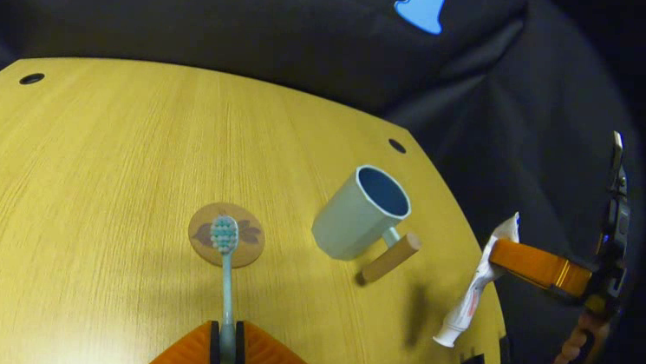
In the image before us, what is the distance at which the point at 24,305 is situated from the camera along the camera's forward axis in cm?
10.1

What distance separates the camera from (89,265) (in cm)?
16.4

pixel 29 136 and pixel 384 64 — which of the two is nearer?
pixel 29 136

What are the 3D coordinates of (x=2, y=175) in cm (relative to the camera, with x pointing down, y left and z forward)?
(-2.6, 35.4, 15.4)

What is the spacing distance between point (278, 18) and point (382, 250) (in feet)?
1.75

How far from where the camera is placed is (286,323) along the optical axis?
22.5 centimetres

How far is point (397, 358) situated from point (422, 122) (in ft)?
2.46

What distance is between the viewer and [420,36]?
599 mm

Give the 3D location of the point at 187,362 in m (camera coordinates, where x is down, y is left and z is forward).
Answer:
(0.082, 0.048, 0.079)

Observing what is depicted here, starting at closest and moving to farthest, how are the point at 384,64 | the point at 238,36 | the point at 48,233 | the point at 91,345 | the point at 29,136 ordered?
the point at 91,345 → the point at 48,233 → the point at 29,136 → the point at 238,36 → the point at 384,64

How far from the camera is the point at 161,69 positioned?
1.566 feet

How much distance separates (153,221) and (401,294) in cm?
31.1

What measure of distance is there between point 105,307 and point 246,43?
59.8 centimetres

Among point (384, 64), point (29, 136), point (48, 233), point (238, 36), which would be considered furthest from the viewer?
point (384, 64)

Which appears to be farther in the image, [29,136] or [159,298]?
[29,136]

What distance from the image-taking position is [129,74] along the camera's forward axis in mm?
416

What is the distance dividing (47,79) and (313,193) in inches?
21.93

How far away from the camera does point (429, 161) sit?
72.5 centimetres

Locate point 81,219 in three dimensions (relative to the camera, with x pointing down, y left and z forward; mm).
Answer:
(36, 228, 190)

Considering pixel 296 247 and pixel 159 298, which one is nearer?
pixel 159 298

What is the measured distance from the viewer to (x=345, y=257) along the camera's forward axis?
1.026ft

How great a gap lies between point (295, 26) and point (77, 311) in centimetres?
65.7

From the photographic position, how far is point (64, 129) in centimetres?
25.1
